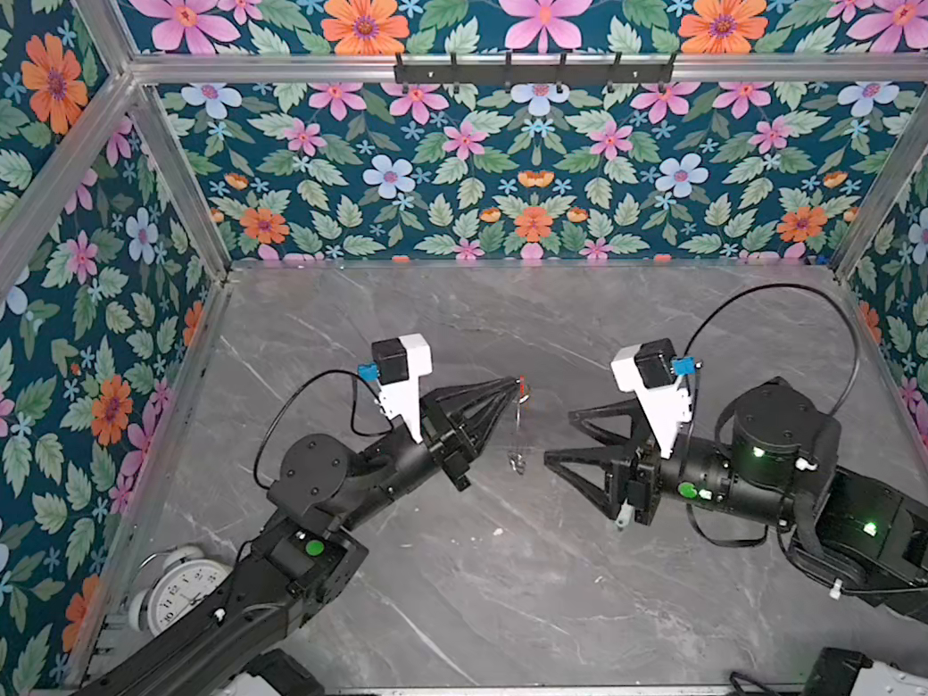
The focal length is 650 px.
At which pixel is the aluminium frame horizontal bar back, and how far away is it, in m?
(145, 71), 0.945 m
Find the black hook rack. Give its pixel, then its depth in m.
(565, 72), 0.940 m
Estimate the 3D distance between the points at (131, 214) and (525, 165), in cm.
62.6
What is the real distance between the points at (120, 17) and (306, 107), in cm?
26.5
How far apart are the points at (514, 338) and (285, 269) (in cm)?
47.3
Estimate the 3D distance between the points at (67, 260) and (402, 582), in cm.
61.5
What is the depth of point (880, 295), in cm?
117.2
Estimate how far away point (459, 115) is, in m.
1.035
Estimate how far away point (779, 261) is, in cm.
127.4
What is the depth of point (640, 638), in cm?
82.5
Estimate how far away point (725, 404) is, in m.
0.513
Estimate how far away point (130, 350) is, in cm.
100.5
